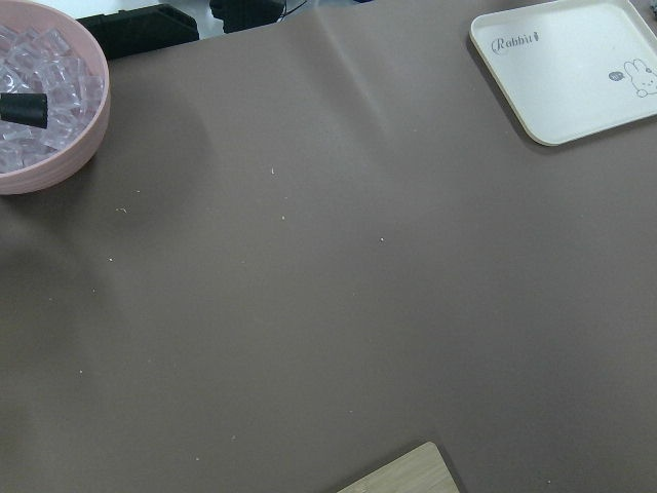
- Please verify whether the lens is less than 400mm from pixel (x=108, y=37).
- no
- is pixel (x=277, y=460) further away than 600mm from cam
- no
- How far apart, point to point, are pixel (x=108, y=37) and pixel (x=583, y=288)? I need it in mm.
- 623mm
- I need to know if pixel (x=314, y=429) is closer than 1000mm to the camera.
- yes
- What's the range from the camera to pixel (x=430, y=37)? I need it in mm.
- 668mm
